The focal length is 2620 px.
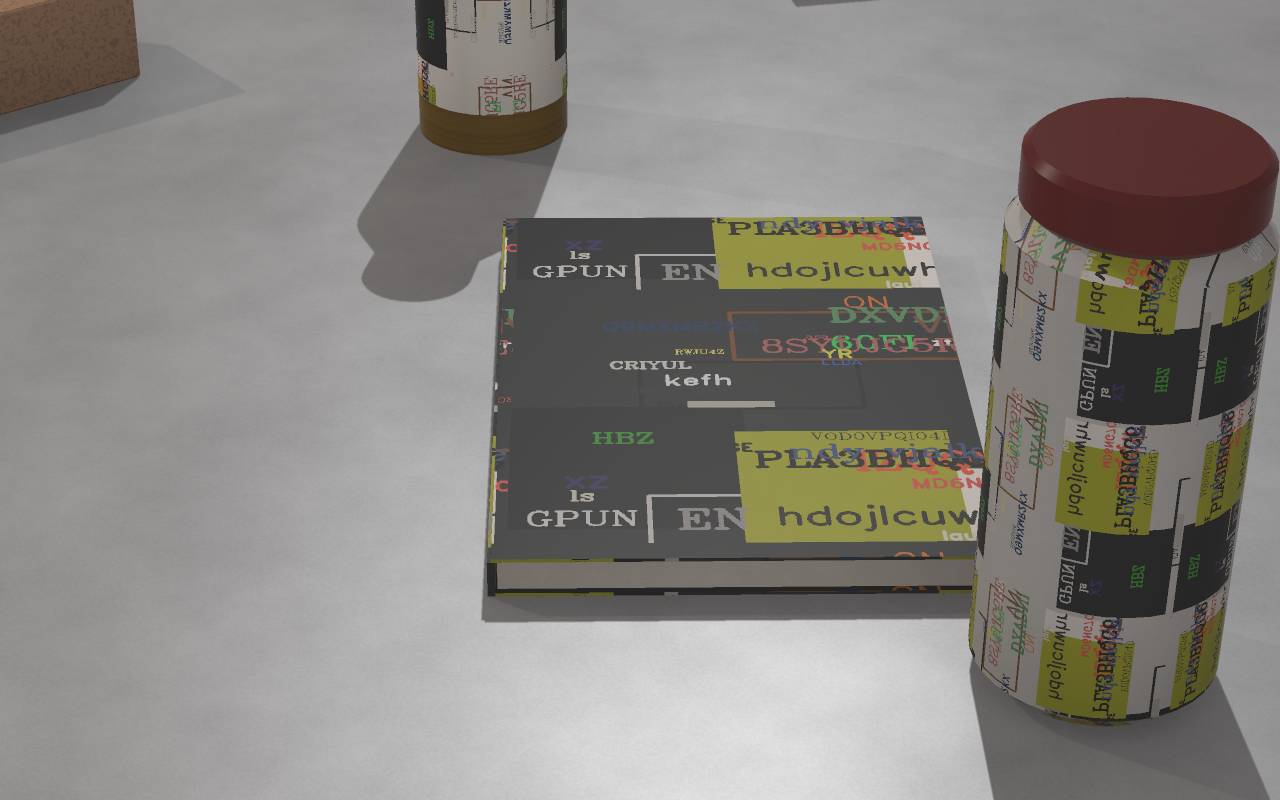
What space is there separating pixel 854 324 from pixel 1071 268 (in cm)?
20.9

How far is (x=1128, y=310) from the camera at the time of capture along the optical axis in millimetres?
558

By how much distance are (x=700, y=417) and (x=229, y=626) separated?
0.146m

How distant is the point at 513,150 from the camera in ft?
2.932

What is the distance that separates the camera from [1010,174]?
2.899ft

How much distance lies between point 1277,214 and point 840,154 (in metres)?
0.147

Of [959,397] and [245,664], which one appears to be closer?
[245,664]

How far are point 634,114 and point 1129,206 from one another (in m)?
0.394

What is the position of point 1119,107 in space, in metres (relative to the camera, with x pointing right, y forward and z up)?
(0.108, 0.588, 0.066)

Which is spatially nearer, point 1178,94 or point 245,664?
point 245,664

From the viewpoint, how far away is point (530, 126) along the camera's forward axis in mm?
892

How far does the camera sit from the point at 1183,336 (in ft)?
1.841

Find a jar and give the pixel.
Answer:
(1121, 406)

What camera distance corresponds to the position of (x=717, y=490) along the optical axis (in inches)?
27.11

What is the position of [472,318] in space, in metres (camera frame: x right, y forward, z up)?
(-0.051, 0.793, 0.025)

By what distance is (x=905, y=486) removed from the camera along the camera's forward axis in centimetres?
69.1

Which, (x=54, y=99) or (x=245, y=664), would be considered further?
(x=54, y=99)

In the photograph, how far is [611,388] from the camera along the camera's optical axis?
73.4 centimetres
